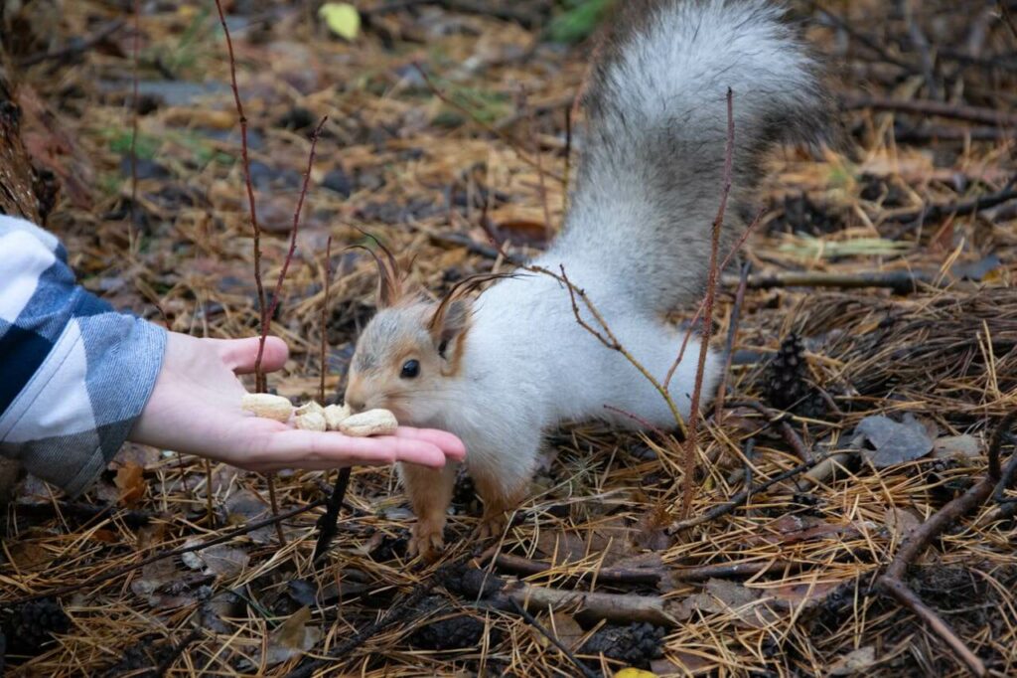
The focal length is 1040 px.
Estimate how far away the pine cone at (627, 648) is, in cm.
184.3
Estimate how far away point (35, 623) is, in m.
1.89
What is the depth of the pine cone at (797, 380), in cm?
255.5
